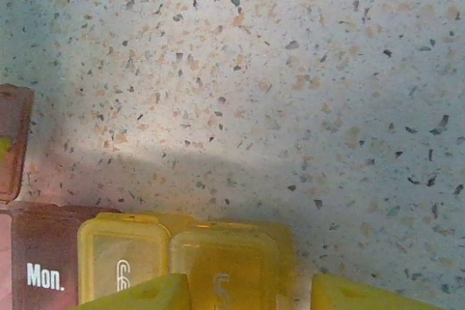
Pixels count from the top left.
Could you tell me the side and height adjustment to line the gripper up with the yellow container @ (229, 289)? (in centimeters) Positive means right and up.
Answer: -0.5, 0.2
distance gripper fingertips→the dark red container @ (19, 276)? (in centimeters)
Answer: 7.7
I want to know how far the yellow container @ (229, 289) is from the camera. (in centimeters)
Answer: 9.2
